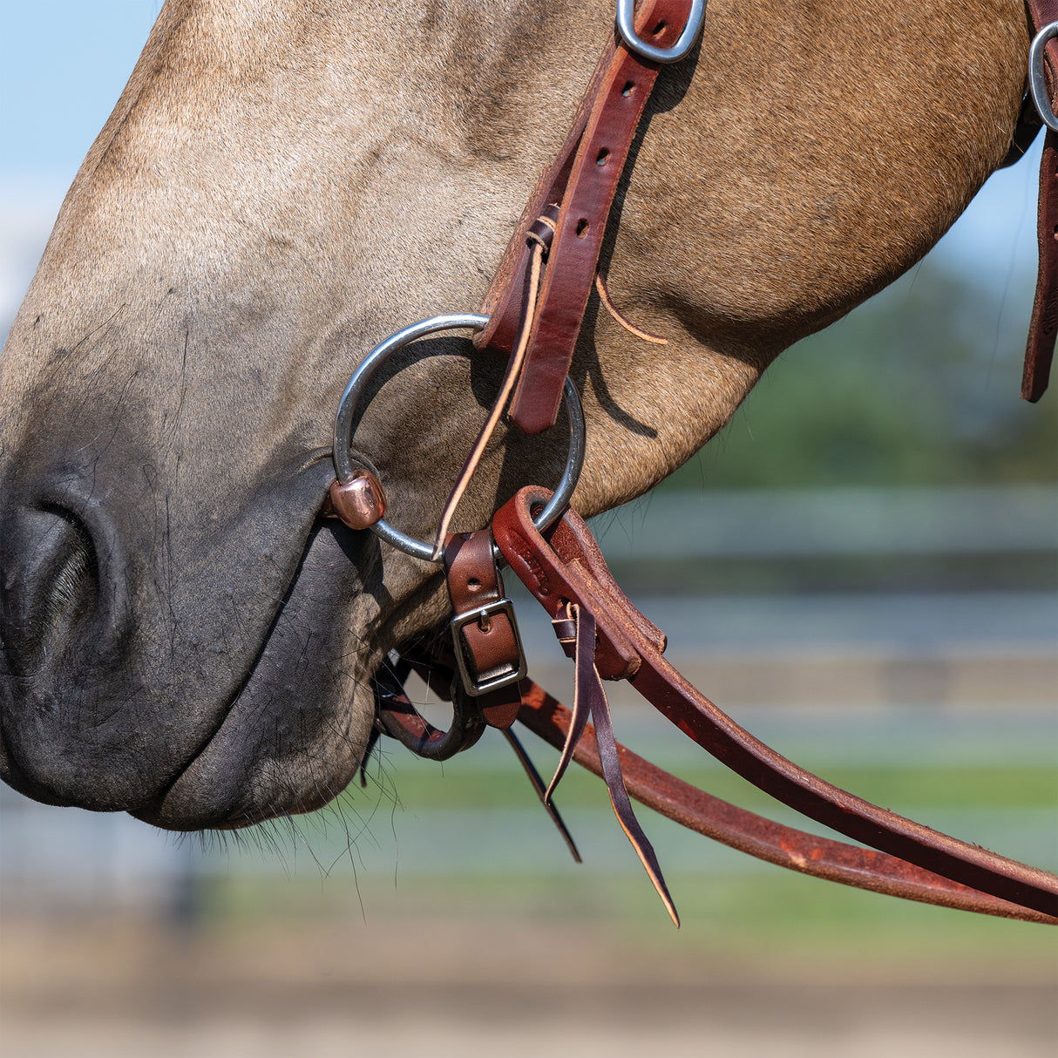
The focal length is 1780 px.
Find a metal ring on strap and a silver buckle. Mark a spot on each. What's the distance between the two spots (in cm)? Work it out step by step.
Metal ring on strap: at (370, 369), depth ≈ 52.5 cm
Silver buckle: at (461, 653), depth ≈ 54.3 cm
Difference in the image plane ≈ 8.9 cm
Depth difference = 54.3 − 52.5 = 1.8 cm
Total distance = √(difference in the image plane² + depth difference²) = √(8.9² + 1.8²) = 9.1 cm
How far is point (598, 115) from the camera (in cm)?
51.7
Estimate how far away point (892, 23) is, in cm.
53.7
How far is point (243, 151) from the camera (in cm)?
53.4
